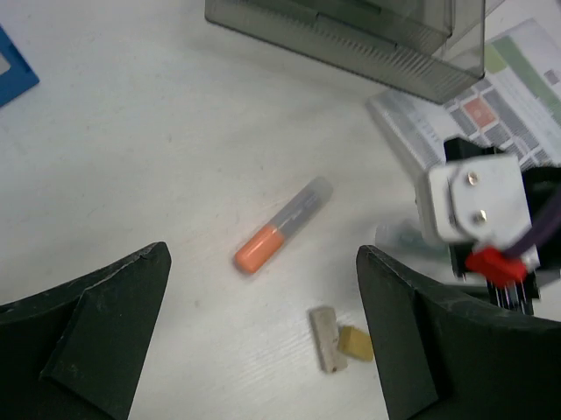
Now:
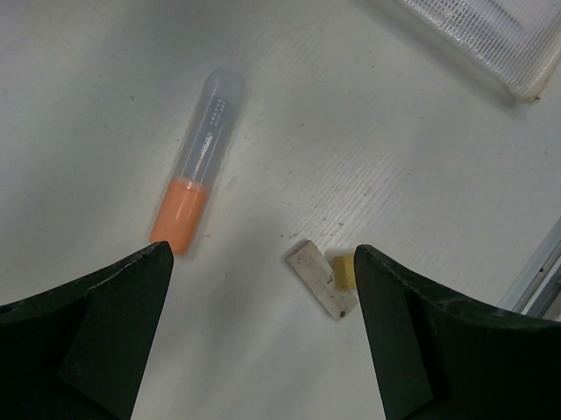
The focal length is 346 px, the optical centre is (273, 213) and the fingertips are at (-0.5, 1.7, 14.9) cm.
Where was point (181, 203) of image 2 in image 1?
[264, 239]
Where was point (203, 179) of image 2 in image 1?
[284, 232]
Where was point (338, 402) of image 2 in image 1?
out of view
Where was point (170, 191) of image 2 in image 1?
[263, 229]
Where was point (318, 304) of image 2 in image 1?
[318, 357]
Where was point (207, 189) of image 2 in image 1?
[283, 240]
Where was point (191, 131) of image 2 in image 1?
[290, 203]
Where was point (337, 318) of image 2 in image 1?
[329, 371]
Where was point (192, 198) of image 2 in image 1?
[272, 240]
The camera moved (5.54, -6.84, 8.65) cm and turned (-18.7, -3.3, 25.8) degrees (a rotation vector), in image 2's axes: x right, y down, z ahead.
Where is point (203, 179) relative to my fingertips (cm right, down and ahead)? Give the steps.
In image 1: (284, 232)
Lens distortion: small
Without the rotation = (284, 232) rotated by (18.7, 3.3, -25.8) degrees = (286, 109)
Disparity in x = 286 − 203 = 83 px
Pixels from centre = 286 − 273 = 13 px
Depth = (focal length × move right − pixels from centre × move ahead) / disparity = (346 × 5.54 − 13 × 8.65) / 83 = (1916.84 − 112.45) / 83 = 1804.39 / 83 = 21.7 cm
Right of the camera = (x − centre x) × depth / focal length = (203 − 273) × 21.7 / 346 = -4.4 cm
Down from the camera = (y − centre y) × depth / focal length = (179 − 213) × 21.7 / 346 = -2.1 cm
From the fingertips = (right, down, depth) − fingertips = (-4.4, -2.1, 21.7) − (-0.5, 1.7, 14.9) = (-3.9, -3.8, 6.8) cm
Between the fingers? no
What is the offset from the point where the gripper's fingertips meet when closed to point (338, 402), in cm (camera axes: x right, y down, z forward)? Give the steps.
In image 1: out of view, so can't triangulate
Depth ≈ 23.8 cm
Right of the camera ≈ 4.5 cm
Down from the camera ≈ 13.2 cm
From the fingertips = (right, down, depth) − fingertips = (4.5, 13.2, 23.8) − (-0.5, 1.7, 14.9) = (5.0, 11.5, 8.9) cm
Between the fingers? no
